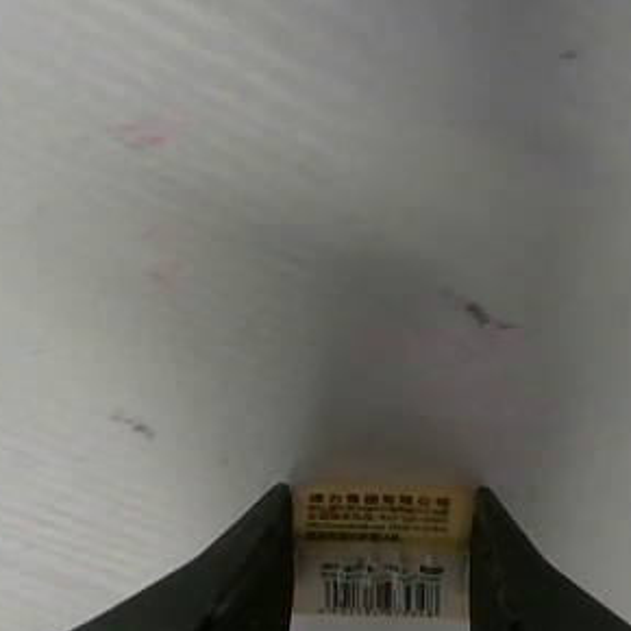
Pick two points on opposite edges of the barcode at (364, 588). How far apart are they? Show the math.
Actual span ≈ 2.0 cm
Opposite edges: (322, 587), (439, 592)
Span in pixels = sqrt((439 - 322)^2 + (592 - 587)^2) = 117 px
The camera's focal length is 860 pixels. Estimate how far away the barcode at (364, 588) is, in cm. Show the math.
Distance from the camera = focal length * actual span / span in pixels = 860 * 2.0 / 117 = 14.7 cm
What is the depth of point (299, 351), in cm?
13.2
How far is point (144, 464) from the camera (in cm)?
15.0
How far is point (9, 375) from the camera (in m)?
0.140
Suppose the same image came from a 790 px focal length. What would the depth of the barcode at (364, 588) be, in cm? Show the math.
Distance from the camera = focal length * actual span / span in pixels = 790 * 2.0 / 117 = 13.5 cm
